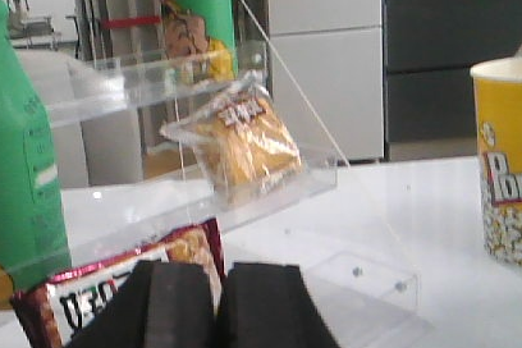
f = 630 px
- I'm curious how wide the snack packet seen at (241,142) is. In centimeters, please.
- 7.9cm
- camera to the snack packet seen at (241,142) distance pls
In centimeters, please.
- 51.1cm
